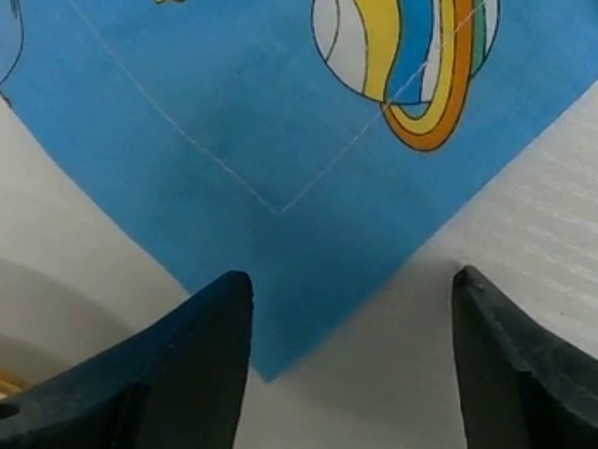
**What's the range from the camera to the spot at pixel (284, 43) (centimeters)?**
15.0 centimeters

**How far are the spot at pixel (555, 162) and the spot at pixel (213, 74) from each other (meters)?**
0.078 meters

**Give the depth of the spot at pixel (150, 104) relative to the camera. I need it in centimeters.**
16.1 centimeters

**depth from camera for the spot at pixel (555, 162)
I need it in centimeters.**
13.8 centimeters

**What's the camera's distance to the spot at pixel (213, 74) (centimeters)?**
15.6 centimeters

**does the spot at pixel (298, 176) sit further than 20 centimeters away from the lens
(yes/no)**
No

